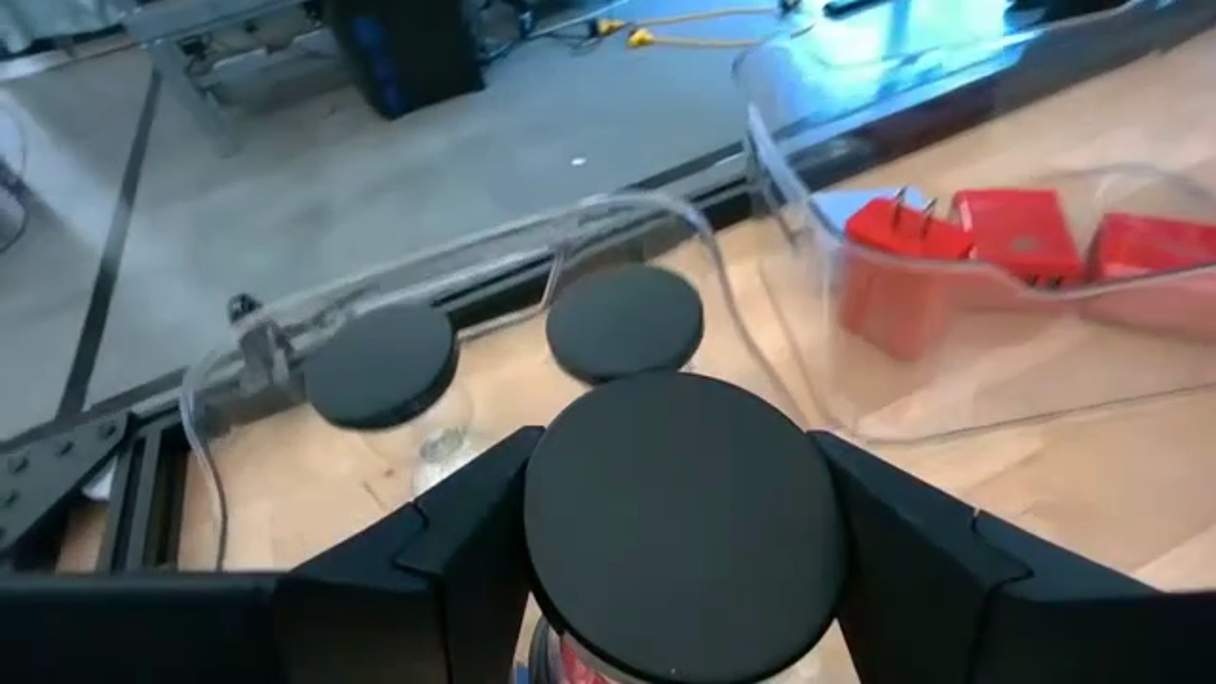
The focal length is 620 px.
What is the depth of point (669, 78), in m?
2.361
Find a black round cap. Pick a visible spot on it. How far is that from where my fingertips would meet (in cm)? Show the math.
Where the fingertips would meet: pixel (670, 456), depth ~ 11.0 cm
Black round cap: pixel (686, 534), depth ~ 8.2 cm
Forward = object depth - fingertip depth = 8.2 - 11.0 = -2.8 cm
Right of the fingertips ~ 0.0 cm
Down from the fingertips ~ 0.6 cm
Straight-line distance = sqrt(forward**2 + right**2 + down**2) = sqrt((-2.8)**2 + 0.0**2 + 0.6**2) = 2.9 cm
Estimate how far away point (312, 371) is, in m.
0.187
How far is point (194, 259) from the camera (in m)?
1.997
